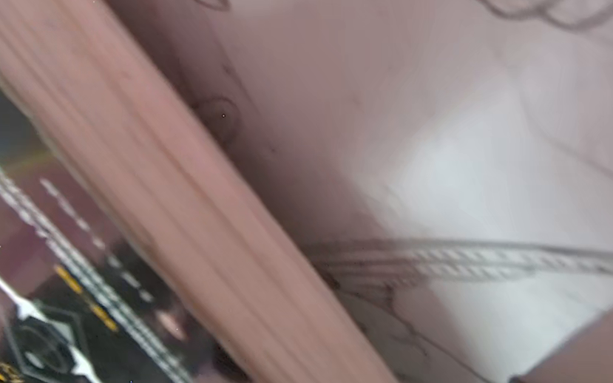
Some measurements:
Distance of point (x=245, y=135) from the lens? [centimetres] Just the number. 10.4
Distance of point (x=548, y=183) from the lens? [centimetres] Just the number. 7.0
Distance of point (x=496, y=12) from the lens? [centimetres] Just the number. 6.3
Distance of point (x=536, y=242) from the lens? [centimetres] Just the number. 7.6
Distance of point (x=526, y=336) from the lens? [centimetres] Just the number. 8.6
